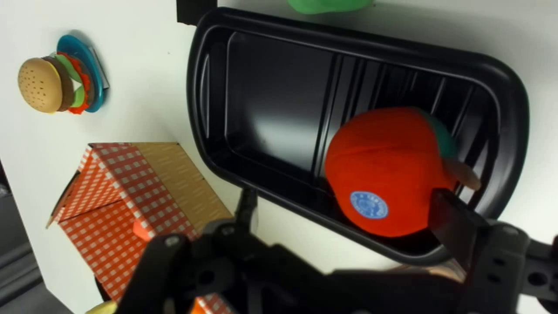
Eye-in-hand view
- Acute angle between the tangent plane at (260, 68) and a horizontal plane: 2 deg
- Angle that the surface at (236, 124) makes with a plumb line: 90 deg
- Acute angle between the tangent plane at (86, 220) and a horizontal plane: 80 deg
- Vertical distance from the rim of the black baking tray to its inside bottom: 2.9cm
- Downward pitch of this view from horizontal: 50 deg
